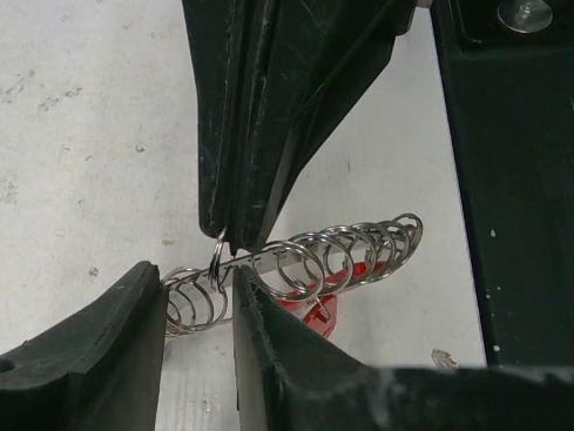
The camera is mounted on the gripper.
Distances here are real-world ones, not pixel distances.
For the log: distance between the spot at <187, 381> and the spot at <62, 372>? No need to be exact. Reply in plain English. Around 19 cm, point to point.
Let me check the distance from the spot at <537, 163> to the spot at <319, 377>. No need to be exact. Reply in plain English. About 26 cm, straight-line.
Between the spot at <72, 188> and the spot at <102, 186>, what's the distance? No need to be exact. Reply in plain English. Close to 2 cm.
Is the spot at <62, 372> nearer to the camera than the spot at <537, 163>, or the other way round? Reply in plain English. the spot at <62, 372>
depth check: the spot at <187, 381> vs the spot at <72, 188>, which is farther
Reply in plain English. The spot at <72, 188> is deeper.
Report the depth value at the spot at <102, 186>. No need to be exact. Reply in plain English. Approximately 28 cm.
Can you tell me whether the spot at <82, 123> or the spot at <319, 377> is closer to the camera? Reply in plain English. It's the spot at <319, 377>.
